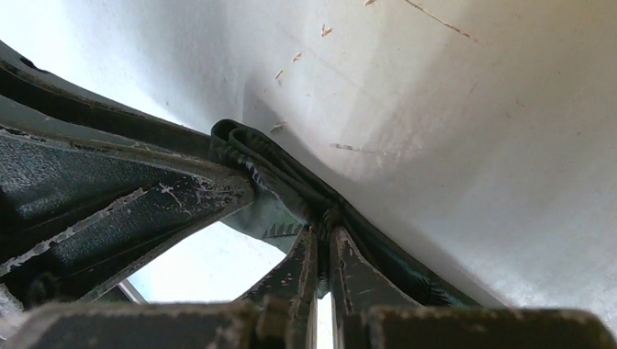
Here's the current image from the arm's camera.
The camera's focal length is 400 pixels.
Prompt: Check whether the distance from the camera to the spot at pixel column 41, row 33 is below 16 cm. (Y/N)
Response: N.

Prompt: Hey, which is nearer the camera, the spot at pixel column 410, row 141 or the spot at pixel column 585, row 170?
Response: The spot at pixel column 585, row 170.

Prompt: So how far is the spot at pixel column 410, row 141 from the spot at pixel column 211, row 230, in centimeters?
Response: 13.9 cm.

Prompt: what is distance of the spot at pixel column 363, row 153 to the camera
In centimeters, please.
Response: 13.2 cm.

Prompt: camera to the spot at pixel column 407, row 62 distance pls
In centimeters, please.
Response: 11.0 cm.

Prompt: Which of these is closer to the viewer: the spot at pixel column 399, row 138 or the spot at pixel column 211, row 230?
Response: The spot at pixel column 399, row 138.

